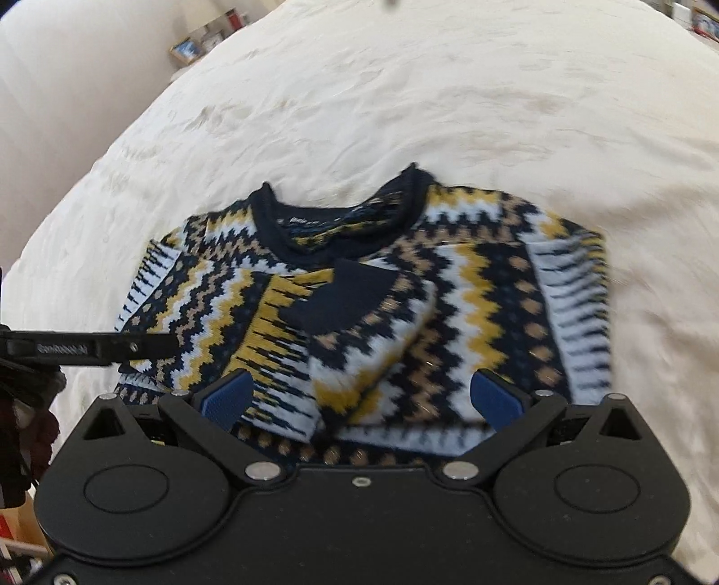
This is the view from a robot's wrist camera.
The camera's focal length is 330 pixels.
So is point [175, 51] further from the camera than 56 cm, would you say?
yes

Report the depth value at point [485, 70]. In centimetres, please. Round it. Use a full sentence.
Point [485, 70] has a depth from the camera of 37 cm.

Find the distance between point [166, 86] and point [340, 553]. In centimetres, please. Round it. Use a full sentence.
The vector from point [166, 86] to point [340, 553] has a length of 198 cm.

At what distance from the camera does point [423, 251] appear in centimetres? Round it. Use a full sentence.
The scene depth at point [423, 251] is 24 cm.

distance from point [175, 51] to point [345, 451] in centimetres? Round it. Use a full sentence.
The real-world distance between point [175, 51] and point [345, 451] is approximately 196 cm.

